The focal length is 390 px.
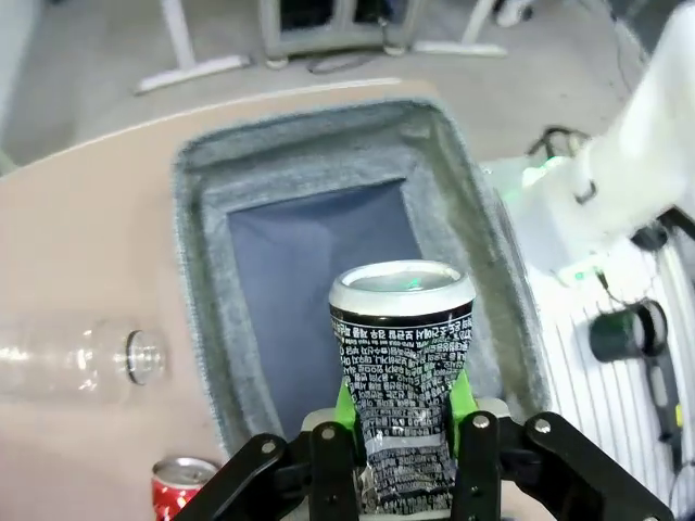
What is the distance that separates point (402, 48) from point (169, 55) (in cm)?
101.4

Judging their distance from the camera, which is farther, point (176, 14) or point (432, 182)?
point (176, 14)

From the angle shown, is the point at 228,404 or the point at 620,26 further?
the point at 620,26

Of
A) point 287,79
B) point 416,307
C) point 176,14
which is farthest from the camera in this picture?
point 287,79

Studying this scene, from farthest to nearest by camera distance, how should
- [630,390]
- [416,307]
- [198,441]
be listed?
[630,390], [198,441], [416,307]

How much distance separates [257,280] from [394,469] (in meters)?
0.22

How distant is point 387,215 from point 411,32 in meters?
1.46

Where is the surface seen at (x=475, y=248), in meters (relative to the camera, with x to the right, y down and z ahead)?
(0.095, -0.026, 0.301)

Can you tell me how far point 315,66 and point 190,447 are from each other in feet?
5.09

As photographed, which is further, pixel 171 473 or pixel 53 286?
pixel 53 286

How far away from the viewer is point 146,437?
27.5 centimetres

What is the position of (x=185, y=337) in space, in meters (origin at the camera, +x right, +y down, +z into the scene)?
(-0.140, 0.046, 0.299)

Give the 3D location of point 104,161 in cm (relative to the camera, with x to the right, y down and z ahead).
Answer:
(-25.0, -12.0, 32.4)

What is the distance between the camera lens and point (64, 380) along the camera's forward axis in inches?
10.79

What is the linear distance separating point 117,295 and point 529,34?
90.82 inches

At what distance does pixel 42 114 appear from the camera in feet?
4.08

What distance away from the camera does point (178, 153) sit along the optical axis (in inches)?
9.79

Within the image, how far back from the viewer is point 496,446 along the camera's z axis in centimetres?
9.3

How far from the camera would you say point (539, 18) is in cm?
179.3

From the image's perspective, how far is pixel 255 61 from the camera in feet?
4.60

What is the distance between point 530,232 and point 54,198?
56.1 centimetres

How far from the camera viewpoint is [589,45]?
1.81m

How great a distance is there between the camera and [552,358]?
494mm
